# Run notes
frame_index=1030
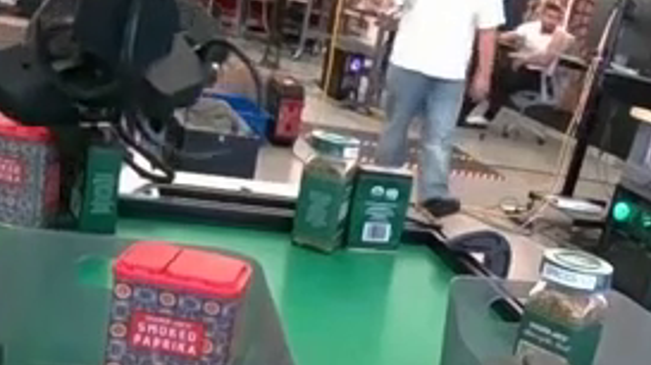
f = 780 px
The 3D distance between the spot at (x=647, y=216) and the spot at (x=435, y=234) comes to 2940 mm.
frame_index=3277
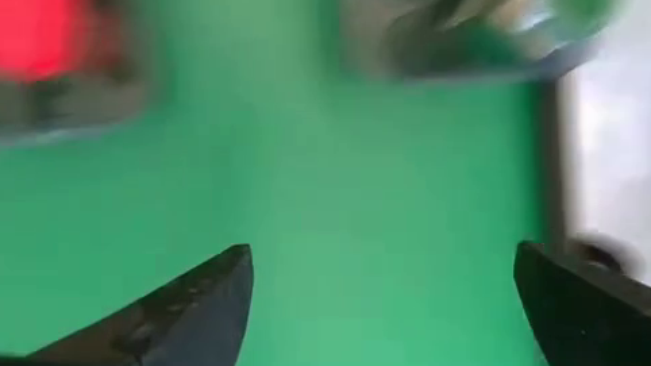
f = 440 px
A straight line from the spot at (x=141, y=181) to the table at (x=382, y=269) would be 188 mm long.
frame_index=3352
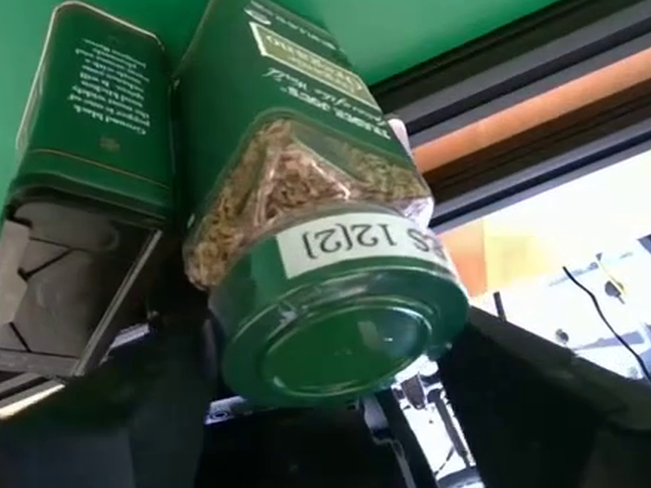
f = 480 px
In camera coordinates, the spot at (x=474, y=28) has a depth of 183 mm.
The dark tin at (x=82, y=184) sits 90 mm from the camera.
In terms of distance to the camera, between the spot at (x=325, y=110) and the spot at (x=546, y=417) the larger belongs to the spot at (x=325, y=110).
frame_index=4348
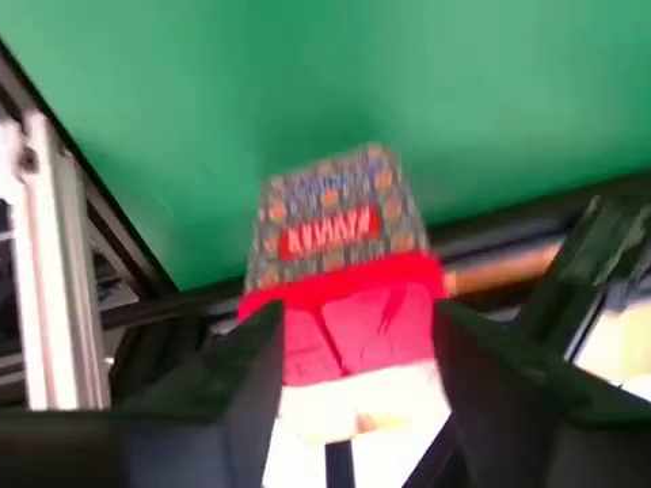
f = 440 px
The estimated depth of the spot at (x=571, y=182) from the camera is 219 mm.
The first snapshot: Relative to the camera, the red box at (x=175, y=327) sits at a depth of 383 mm.
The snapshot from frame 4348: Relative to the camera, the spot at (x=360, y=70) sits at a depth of 186 mm.
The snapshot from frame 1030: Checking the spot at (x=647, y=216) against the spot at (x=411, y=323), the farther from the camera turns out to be the spot at (x=647, y=216).
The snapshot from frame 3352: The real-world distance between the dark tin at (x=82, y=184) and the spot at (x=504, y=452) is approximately 90 mm.
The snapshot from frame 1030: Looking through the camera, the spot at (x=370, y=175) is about 769 mm away.
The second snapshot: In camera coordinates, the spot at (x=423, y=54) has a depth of 298 mm.
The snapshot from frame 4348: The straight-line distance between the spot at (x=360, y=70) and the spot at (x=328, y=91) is 16 mm.
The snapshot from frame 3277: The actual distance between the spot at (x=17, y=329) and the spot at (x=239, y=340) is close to 281 mm.
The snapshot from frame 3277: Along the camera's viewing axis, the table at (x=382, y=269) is 344 mm out.
